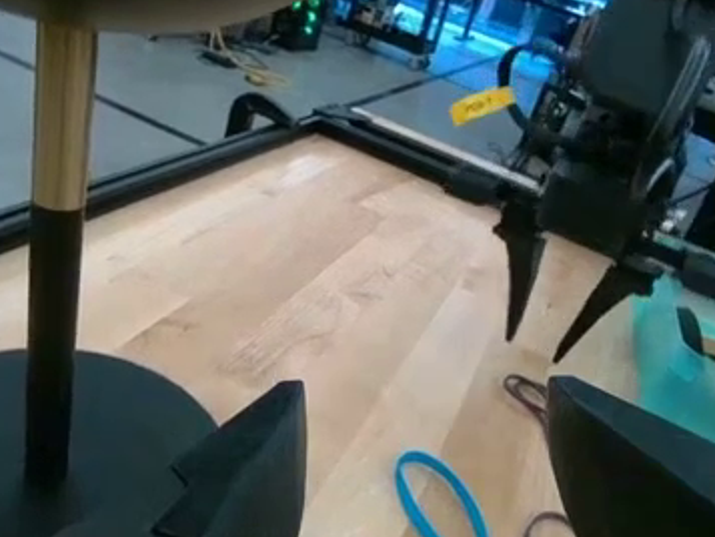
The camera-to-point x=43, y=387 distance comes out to 22.8 cm.
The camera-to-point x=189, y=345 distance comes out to 38.5 cm.
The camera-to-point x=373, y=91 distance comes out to 476.6 cm.
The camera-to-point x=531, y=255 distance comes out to 39.5 cm.
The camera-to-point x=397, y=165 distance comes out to 78.4 cm.
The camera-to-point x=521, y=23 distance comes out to 488.8 cm.
